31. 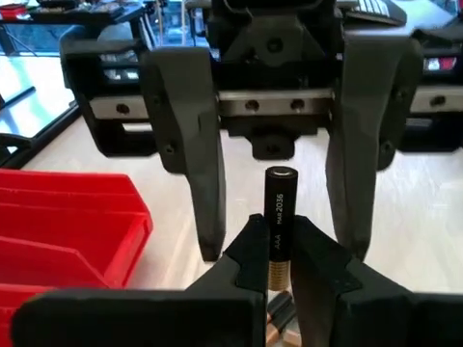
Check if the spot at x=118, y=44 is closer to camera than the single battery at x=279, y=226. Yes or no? No.
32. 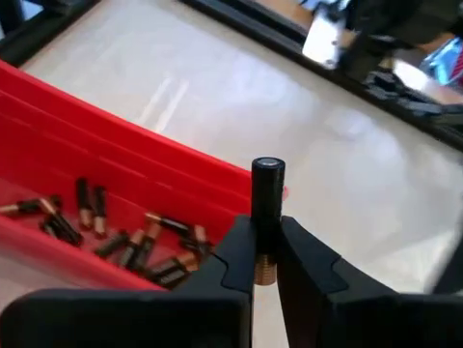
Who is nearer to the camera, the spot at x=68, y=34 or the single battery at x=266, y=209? The single battery at x=266, y=209.
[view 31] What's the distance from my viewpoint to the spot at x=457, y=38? 12 centimetres.
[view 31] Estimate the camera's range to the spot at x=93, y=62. 14 centimetres.
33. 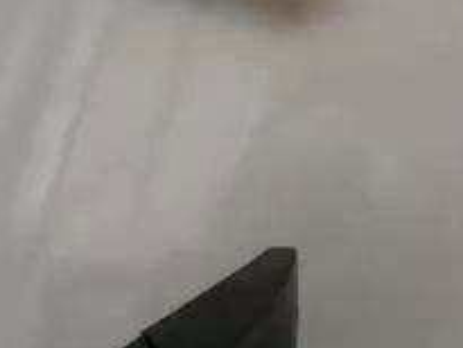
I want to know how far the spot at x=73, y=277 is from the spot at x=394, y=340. 6 centimetres.
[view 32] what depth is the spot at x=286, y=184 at 35 centimetres.
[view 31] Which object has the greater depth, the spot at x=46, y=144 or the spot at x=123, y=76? The spot at x=46, y=144.
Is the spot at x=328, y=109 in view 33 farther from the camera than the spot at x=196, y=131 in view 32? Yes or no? No.
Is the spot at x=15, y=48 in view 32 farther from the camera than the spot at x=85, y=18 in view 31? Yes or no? No.
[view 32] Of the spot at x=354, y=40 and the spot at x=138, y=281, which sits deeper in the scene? The spot at x=354, y=40.
